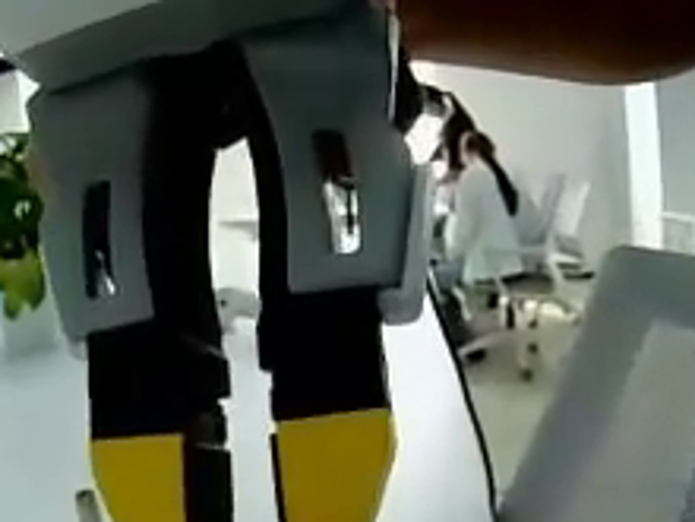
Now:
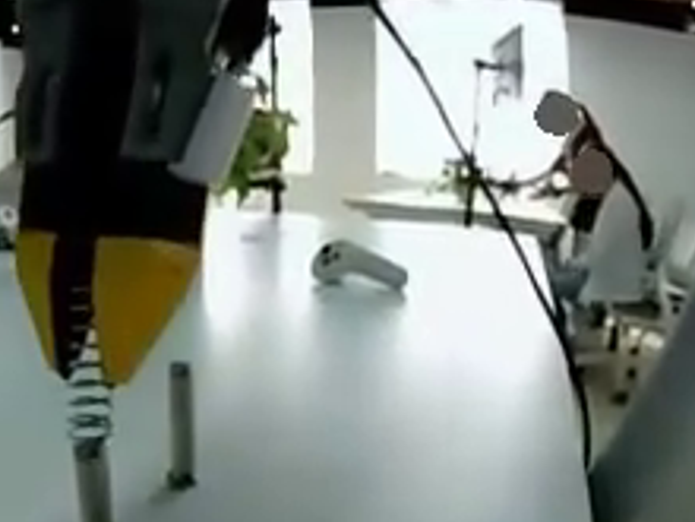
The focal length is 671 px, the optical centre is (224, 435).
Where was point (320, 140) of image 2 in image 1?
hidden
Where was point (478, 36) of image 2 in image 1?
hidden
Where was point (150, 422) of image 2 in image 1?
out of view
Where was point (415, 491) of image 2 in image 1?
out of view
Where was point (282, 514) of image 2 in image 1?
out of view
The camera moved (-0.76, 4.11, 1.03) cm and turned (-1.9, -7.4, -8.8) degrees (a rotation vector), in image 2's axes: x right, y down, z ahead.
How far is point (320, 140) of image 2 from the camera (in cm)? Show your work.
Same point in image 1: hidden, so can't triangulate
Estimated depth ≈ 521.3 cm
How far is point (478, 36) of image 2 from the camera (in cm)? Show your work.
Same point in image 1: hidden, so can't triangulate
Estimated depth ≈ 436.6 cm
